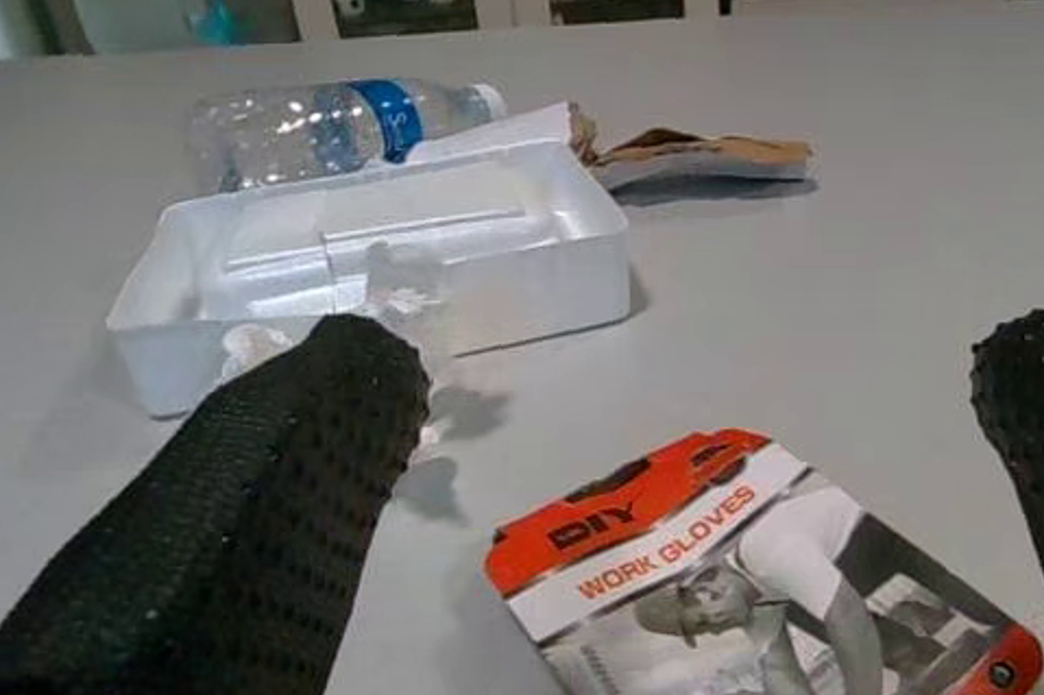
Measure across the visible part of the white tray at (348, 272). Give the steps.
Actual size ~ 15.1 cm
Edges: (111, 332), (614, 206)
Size in the image = sqrt((614 - 111)**2 + (332 - 206)**2) = 519 px
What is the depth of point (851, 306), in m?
0.278
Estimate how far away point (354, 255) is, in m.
0.265
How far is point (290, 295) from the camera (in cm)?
25.4
